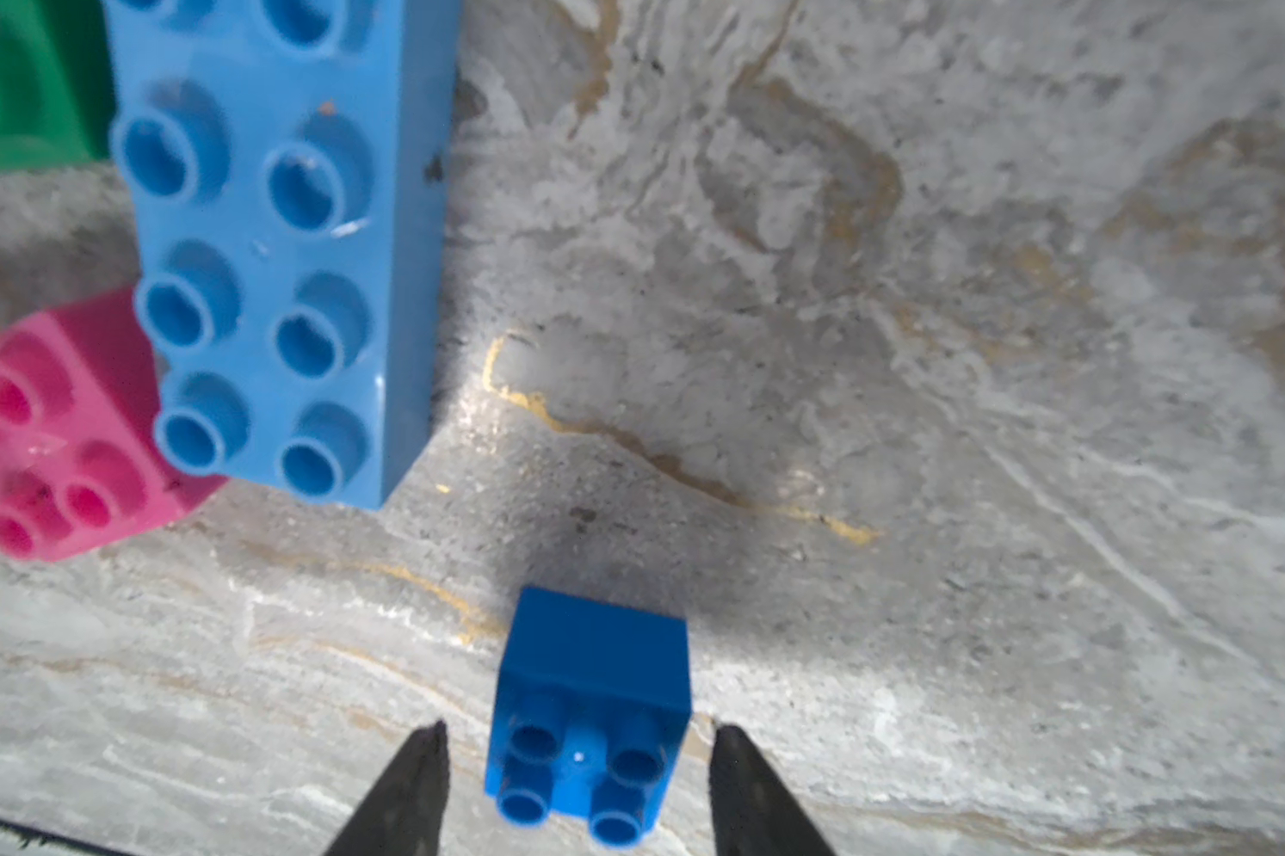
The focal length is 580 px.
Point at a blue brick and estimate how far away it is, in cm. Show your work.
Location: (589, 705)
Edges: (494, 699), (684, 741)
Size in the image = √((684 - 494)² + (741 - 699)²) = 195 px
Actual size ≈ 3.2 cm
Distance from the camera = focal length × actual size / size in the image = 580 × 3.2 / 195 = 9.5 cm
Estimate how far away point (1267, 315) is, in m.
0.078
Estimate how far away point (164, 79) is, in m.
0.065
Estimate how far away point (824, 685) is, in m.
0.111
